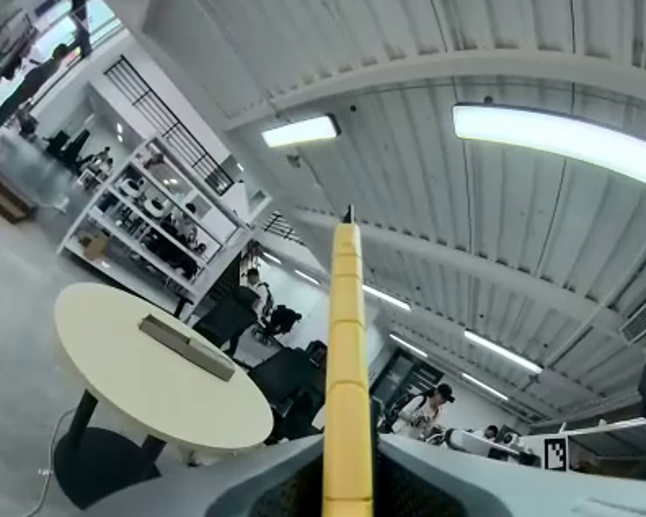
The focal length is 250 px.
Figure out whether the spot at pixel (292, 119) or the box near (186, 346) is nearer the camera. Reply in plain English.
The closer one is the box near (186, 346).
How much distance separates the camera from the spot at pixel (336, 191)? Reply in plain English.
Around 3.56 metres.
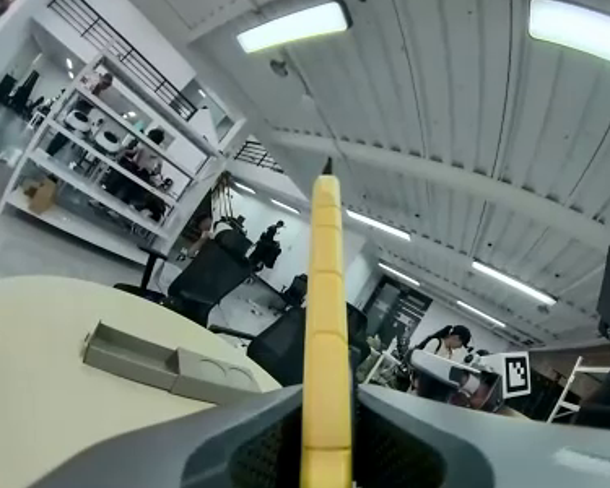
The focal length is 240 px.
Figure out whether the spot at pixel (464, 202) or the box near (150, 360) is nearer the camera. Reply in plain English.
The closer one is the box near (150, 360).
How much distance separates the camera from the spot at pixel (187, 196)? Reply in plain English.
Around 3.46 metres.
